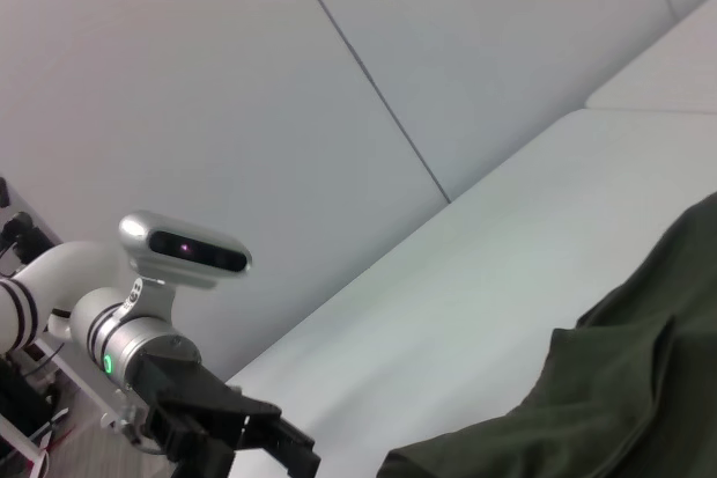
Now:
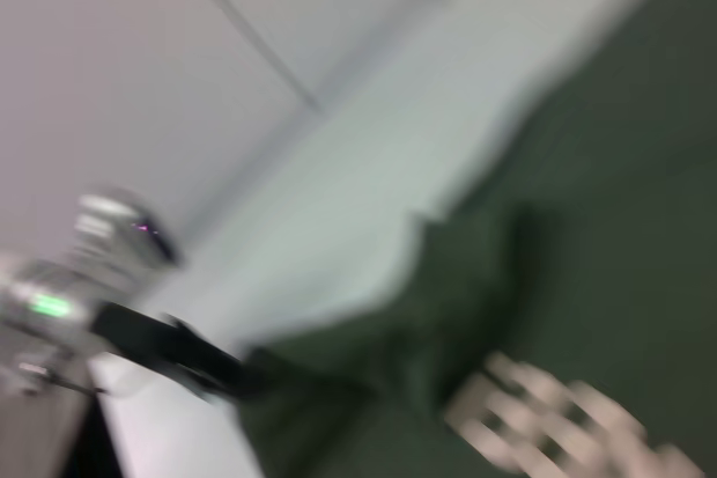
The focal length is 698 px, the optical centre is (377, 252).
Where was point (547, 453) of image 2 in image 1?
out of view
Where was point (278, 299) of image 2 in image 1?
[407, 396]
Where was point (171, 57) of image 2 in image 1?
[344, 145]
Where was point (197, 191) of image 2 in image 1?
[338, 272]
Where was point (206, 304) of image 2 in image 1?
[331, 386]
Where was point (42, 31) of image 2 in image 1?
[237, 104]
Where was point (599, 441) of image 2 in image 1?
out of view
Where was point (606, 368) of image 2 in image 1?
out of view
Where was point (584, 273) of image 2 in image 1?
out of view
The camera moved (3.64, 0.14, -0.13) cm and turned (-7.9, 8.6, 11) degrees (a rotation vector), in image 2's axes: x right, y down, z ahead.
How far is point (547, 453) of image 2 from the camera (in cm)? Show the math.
Same point in image 1: out of view, so can't triangulate
Depth by eye ≈ 33.8 cm
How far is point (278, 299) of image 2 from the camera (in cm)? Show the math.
Same point in image 1: (407, 396)
Lens distortion: small
Without the rotation = (407, 396) rotated by (7.9, -8.6, -11) degrees = (320, 300)
Shift in x = 320 - 278 = 42 px
Pixels from centre = 320 - 377 = -57 px
Depth = (focal length × move right - pixels from centre × move ahead) / shift = (698 × 3.64 - (-57) × (-0.13)) / 42 = (2540.72 - 7.41) / 42 = 2533.31 / 42 = 60.3 cm
